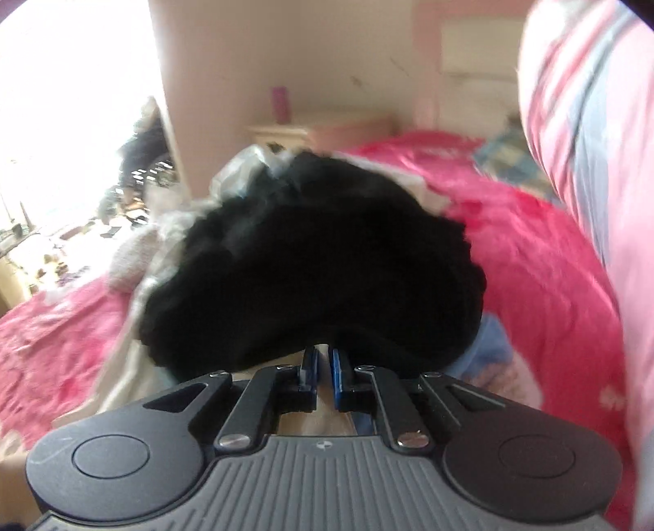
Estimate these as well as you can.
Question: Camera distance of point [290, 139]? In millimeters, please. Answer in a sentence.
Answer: In camera coordinates, point [290, 139] has a depth of 1011 millimeters.

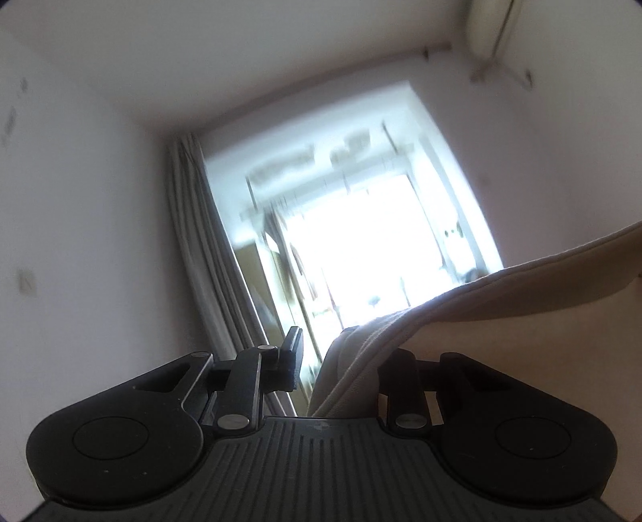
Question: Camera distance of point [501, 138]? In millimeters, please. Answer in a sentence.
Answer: In camera coordinates, point [501, 138] has a depth of 1581 millimeters.

